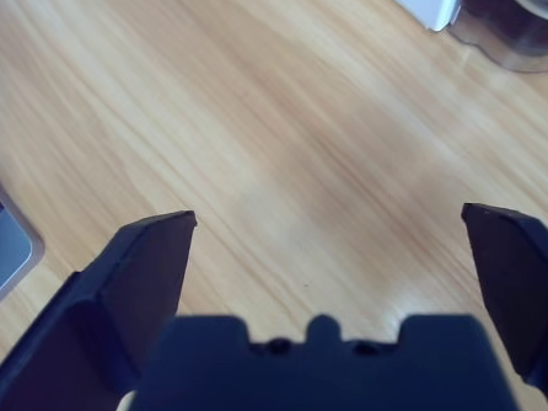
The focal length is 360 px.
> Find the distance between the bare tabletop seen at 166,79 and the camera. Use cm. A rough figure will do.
26 cm
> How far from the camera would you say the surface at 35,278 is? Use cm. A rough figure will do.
26 cm
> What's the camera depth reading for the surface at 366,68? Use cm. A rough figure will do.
22 cm
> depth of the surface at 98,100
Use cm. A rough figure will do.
26 cm
